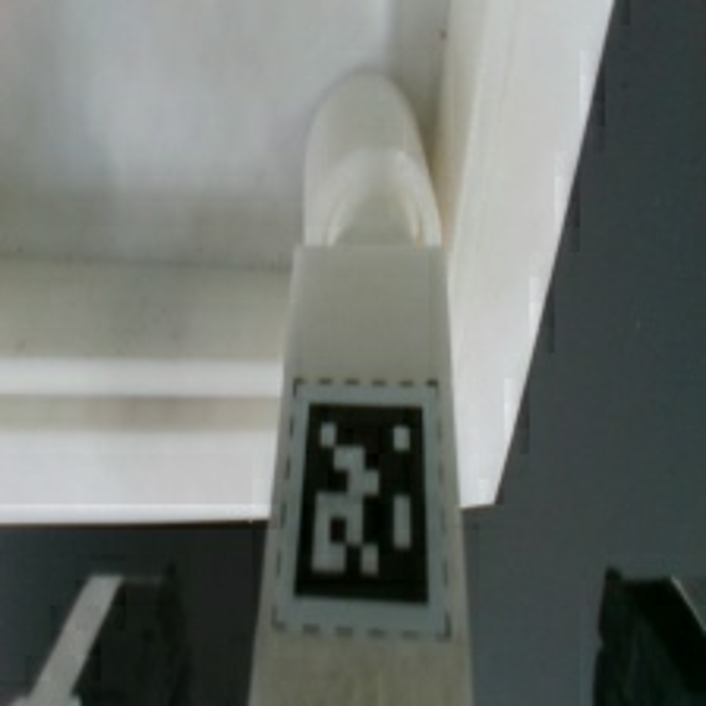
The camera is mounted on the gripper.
What's the depth of the spot at pixel (x=486, y=672) in this frame?
24.5 cm
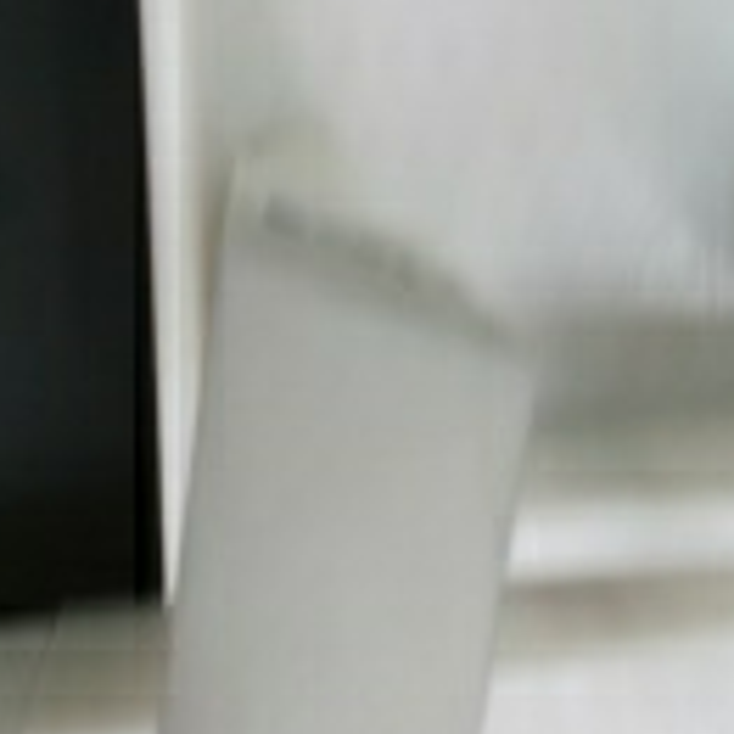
What's the depth of the spot at pixel (x=411, y=47) in this frame?
17.3 cm
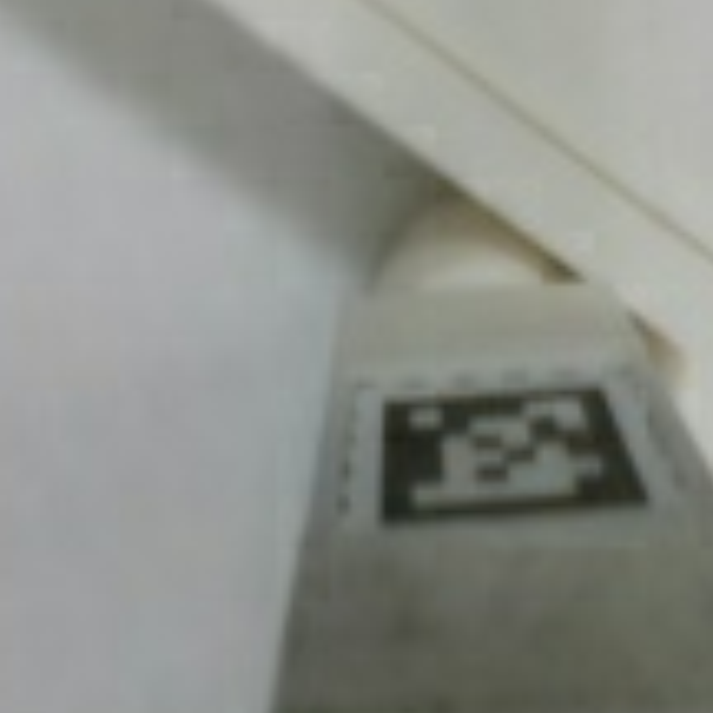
What's the depth of the spot at pixel (x=399, y=234) in this frame?
13.9 cm
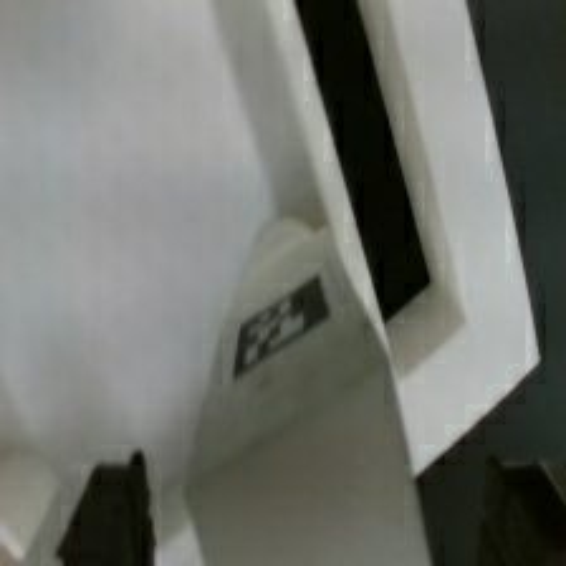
What's the depth of the spot at pixel (x=463, y=380) in this frame?
13.1 cm
